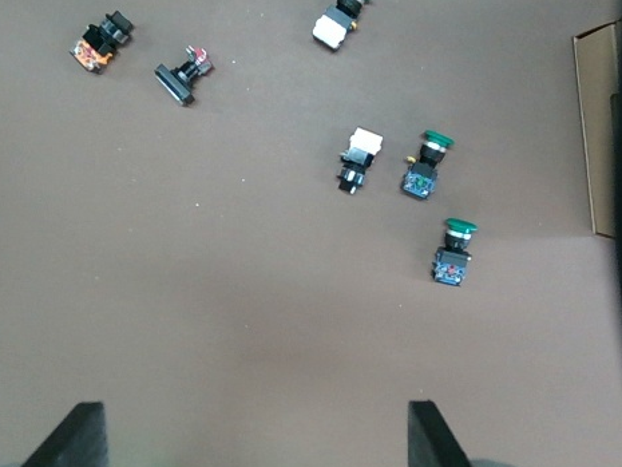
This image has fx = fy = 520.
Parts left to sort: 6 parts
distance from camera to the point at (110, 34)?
Approx. 24.0 inches.
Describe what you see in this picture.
Several small switch-like electrical parts are scattered on a flat surface, with the edge of a cardboard box at the right and two dark gripper fingers at the bottom.
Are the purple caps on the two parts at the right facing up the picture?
The caps on those two parts are green, not purple, and they are at the upper ends of the parts.
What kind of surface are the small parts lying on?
They are lying on a plain, flat, brownish-grey surface.
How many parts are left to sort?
There are 6 parts left to sort.
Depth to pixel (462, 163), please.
Approx. 25.6 inches.
